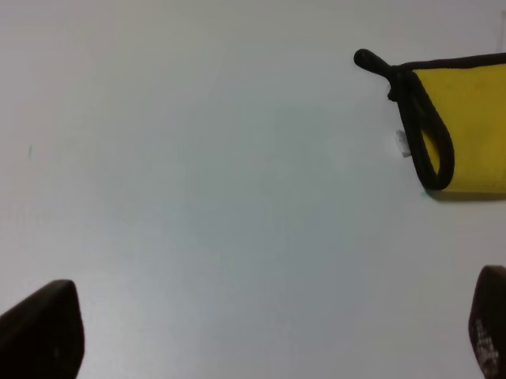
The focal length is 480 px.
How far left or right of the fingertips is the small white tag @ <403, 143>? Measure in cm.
Right 11 centimeters.
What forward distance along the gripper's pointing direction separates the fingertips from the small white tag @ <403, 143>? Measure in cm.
26 centimeters.
